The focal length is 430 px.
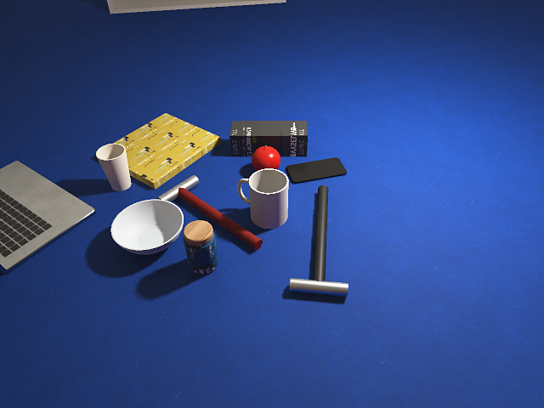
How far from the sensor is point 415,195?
1039 millimetres

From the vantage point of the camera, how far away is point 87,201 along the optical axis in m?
1.035

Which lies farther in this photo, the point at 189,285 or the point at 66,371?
the point at 189,285

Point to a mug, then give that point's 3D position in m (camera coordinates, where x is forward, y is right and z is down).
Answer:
(267, 204), at (0.910, -0.010, 0.001)

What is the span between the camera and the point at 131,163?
1.108 metres

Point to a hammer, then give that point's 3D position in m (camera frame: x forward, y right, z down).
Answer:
(209, 211), at (0.970, -0.141, 0.016)

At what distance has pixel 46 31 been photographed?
182.8 centimetres

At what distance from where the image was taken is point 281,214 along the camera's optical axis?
0.945 m

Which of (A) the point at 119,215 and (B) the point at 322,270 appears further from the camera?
(A) the point at 119,215

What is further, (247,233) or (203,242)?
(247,233)

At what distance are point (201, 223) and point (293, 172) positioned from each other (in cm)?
34.4

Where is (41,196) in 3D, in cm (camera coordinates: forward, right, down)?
(103.0, -55.5, -1.7)

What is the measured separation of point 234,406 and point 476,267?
55.1cm

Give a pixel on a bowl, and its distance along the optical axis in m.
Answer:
(148,226), 0.962 m

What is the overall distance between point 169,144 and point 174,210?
0.288m

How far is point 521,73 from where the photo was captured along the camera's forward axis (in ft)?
4.932

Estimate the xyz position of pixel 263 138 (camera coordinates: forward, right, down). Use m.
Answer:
(1.118, -0.023, -0.172)

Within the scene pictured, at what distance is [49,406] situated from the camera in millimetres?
679

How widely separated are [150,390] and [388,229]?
1.906 ft

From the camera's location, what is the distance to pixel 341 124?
1273 millimetres
